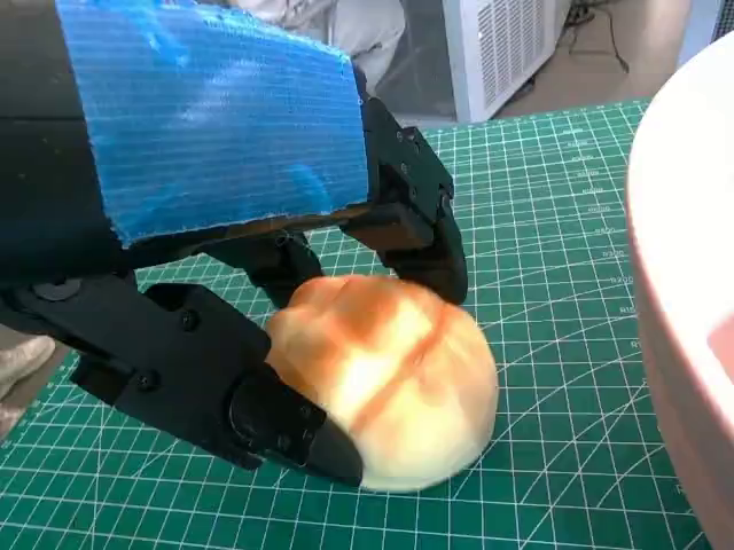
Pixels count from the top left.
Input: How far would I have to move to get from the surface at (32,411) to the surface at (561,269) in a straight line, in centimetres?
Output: about 24.2 cm
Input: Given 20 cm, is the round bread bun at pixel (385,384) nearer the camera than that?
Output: yes
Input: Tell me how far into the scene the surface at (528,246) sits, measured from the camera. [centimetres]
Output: about 20.0 cm
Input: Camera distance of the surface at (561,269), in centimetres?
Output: about 18.6 cm
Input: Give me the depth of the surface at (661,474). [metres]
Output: about 0.125 m
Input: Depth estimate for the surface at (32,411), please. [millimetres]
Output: about 202 mm
